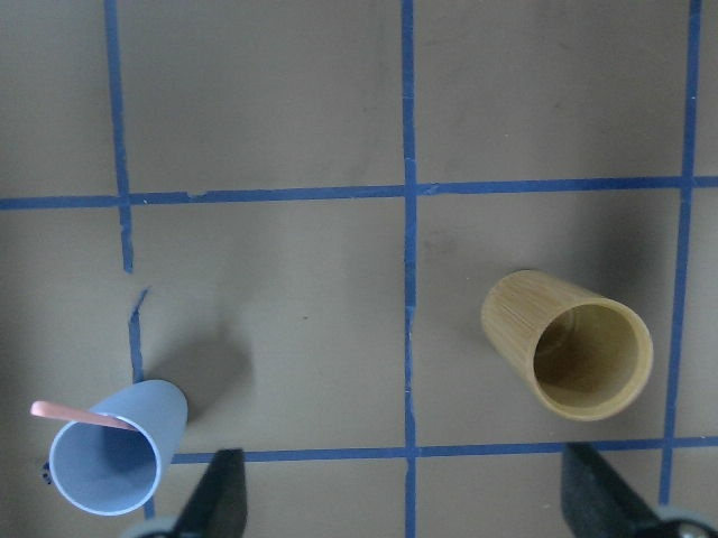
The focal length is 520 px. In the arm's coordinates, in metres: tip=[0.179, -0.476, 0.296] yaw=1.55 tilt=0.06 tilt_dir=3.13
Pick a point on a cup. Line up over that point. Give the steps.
Cup: pixel (108, 470)
Going straight down, the gripper lands at: (376, 317)
Error right in the image ≈ -0.217 m
Error up in the image ≈ -0.113 m
Image right, in the arm's axes = (cos(yaw), sin(yaw)) = (cos(1.55), sin(1.55)) = (0.021, 1.000)
Image up, in the arm's axes = (-sin(yaw), cos(yaw)) = (-1.000, 0.021)
Move = error right · image right + error up · image up = -0.217 · (0.021, 1.000) + (-0.113) · (-1.000, 0.021) = (0.108, -0.219) m
New position = tip + move = (0.179, -0.476) + (0.108, -0.219) = (0.287, -0.695) m
Distance to move = √(0.108² + (-0.219)²) = 0.244 m
Lined up already (within 0.02 m)? 0.244 ≥ 0.02, so no
